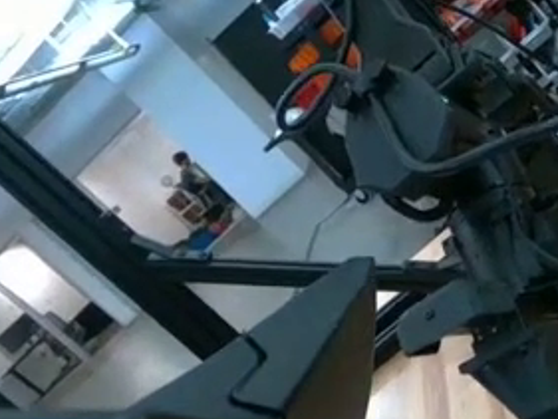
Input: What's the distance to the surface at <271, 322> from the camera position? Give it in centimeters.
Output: 8.1 cm from the camera.
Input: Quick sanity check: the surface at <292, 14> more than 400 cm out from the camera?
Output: No
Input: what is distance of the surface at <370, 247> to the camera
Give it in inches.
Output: That's 147.5 in.
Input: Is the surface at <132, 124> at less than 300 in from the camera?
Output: Yes
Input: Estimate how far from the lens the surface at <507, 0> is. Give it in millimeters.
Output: Looks like 2048 mm.
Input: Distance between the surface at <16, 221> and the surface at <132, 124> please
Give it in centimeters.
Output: roughly 107.7 cm
